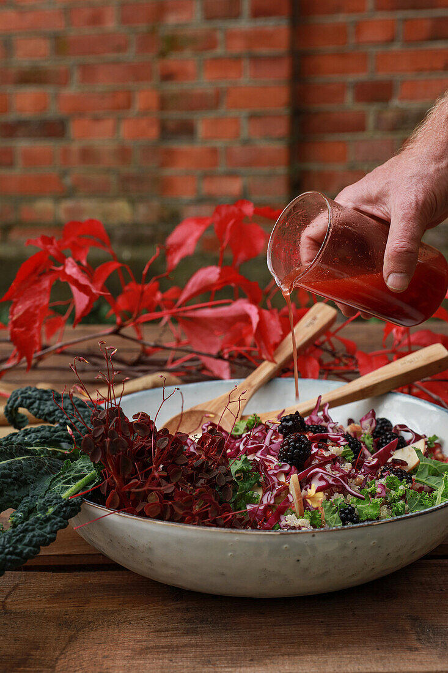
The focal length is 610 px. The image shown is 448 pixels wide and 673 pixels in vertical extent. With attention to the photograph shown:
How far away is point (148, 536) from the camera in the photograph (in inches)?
23.0

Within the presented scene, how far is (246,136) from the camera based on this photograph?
2.38m

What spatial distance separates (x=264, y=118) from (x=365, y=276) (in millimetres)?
1673

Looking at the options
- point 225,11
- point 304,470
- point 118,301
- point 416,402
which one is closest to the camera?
point 304,470

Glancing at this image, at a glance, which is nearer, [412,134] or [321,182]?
[412,134]

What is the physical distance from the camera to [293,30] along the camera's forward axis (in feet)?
7.64

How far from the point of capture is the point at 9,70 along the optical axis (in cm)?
266

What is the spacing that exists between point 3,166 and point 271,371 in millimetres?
2142

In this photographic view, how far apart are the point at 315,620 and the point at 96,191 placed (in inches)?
94.4

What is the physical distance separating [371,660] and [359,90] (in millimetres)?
2275

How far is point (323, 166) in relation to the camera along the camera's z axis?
2.50 metres

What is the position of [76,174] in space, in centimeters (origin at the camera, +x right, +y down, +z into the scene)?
(-66, -72, 272)

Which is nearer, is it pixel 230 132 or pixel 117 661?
pixel 117 661

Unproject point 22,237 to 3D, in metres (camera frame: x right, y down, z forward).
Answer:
(-0.91, -0.45, 2.79)

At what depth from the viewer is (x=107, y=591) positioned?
0.67 metres

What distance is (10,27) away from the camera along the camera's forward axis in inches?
103

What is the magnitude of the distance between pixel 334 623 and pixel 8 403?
0.56 metres

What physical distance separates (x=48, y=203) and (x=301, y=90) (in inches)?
47.4

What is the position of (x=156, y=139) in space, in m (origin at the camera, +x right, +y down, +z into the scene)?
(-0.29, -0.85, 2.65)

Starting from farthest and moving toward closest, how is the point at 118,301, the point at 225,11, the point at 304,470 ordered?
the point at 225,11 > the point at 118,301 > the point at 304,470

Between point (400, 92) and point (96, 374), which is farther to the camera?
point (400, 92)

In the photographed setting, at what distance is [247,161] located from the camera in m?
2.40

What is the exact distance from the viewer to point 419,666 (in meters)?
0.56
